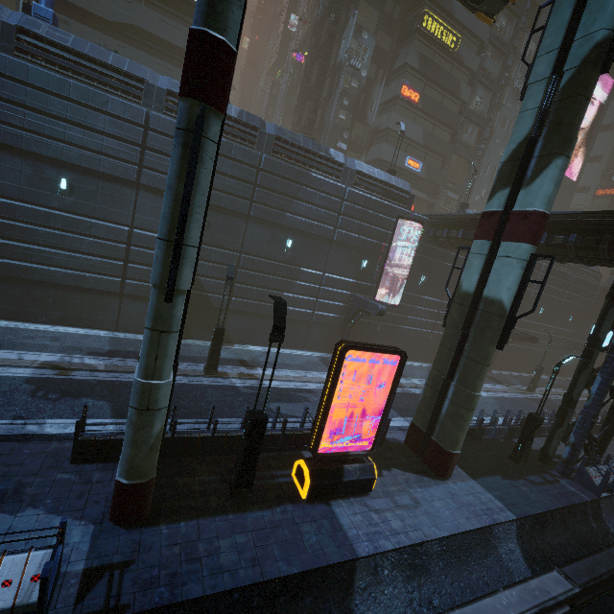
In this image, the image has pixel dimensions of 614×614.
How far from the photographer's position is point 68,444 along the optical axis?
893cm

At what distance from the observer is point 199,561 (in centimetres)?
672

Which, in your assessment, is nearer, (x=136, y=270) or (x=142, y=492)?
(x=142, y=492)

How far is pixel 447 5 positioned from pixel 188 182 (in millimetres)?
40447

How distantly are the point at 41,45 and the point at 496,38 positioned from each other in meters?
43.7

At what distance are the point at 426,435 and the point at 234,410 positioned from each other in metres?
7.90

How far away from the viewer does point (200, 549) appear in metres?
6.99

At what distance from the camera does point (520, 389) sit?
27.9 meters

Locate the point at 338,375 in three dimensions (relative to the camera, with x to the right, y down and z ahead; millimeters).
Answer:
(873, 1920, 8594)

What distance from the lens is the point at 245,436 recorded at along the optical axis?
828 centimetres

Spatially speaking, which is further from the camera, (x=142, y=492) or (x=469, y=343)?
(x=469, y=343)

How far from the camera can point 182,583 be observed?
6.24 metres

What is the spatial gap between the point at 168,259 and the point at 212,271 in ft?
43.2

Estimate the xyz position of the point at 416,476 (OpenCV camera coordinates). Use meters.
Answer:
(4.15, 6.39, 11.59)

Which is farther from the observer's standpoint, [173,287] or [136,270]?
[136,270]

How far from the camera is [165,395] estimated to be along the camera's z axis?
669 centimetres

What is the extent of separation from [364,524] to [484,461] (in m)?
8.18

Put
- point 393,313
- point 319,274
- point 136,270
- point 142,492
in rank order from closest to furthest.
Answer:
point 142,492 → point 136,270 → point 319,274 → point 393,313

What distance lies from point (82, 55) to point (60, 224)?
796 centimetres

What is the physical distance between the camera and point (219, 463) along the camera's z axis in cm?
968

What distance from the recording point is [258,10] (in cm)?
5806

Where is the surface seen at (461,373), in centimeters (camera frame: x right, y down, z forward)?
(584, 251, 1158)

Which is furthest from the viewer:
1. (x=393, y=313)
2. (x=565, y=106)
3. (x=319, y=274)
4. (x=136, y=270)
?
(x=393, y=313)
